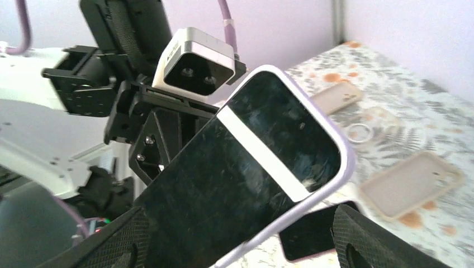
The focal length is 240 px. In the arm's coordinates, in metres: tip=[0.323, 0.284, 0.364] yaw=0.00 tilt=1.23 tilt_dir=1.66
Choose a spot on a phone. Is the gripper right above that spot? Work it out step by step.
Phone: pixel (264, 163)
Where the gripper would land: (255, 241)
Error right in the picture ≈ 0.010 m
Error up in the picture ≈ 0.029 m
Picture right, in the arm's axes = (cos(yaw), sin(yaw)) = (cos(0.00), sin(0.00)) = (1.000, 0.000)
Picture up, in the arm's axes = (-sin(yaw), cos(yaw)) = (0.000, 1.000)
Move = error right * picture right + error up * picture up = 0.010 * (1.000, 0.000) + 0.029 * (0.000, 1.000) = (0.010, 0.029) m
New position = tip + move = (0.323, 0.284) + (0.010, 0.029) = (0.333, 0.313) m
Distance to move = sqrt(0.010^2 + 0.029^2) = 0.031 m
Lined up (within 0.02 m)? 0.031 >= 0.02, so no
